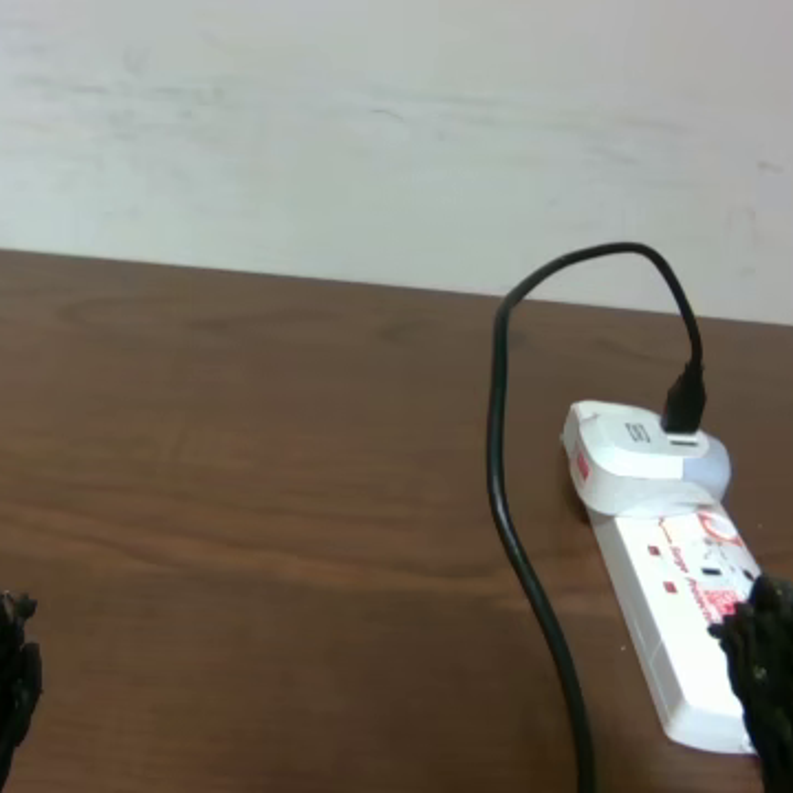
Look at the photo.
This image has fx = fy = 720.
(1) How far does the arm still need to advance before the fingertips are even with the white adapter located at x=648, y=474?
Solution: approximately 8.3 inches
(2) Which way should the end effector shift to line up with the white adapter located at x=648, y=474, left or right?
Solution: right
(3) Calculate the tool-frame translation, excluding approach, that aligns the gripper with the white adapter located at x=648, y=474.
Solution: 5.1 inches to the right, 3.9 inches down
